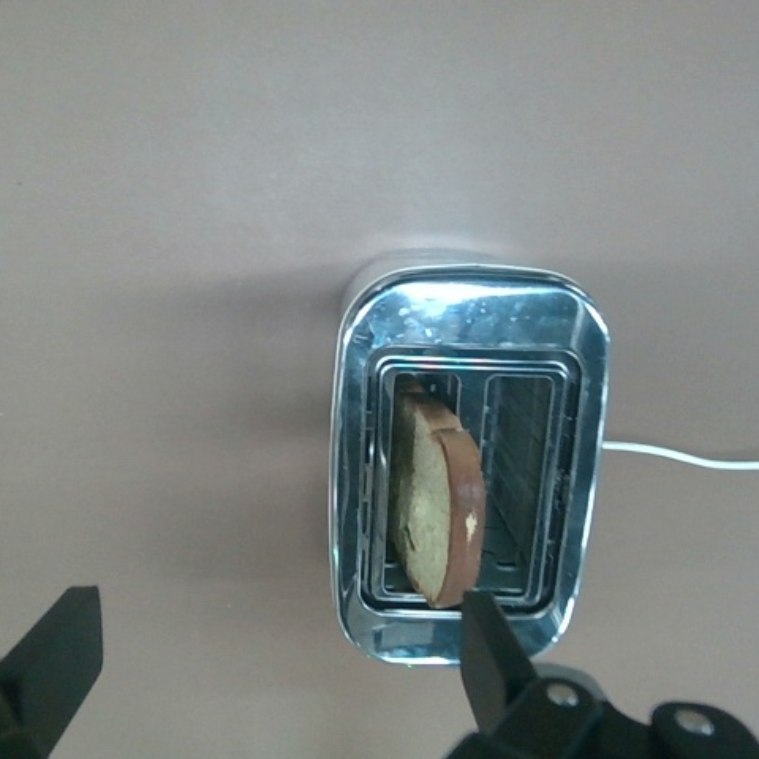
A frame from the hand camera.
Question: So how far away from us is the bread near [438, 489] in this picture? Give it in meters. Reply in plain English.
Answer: Roughly 0.318 m.

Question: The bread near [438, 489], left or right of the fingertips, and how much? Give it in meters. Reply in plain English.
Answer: I'd say 0.070 m to the right.

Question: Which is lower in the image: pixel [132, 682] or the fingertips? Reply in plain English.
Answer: In the image, pixel [132, 682] appears lower than the fingertips.

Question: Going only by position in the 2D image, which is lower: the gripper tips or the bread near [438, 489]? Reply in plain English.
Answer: The gripper tips are lower in the 2D image.

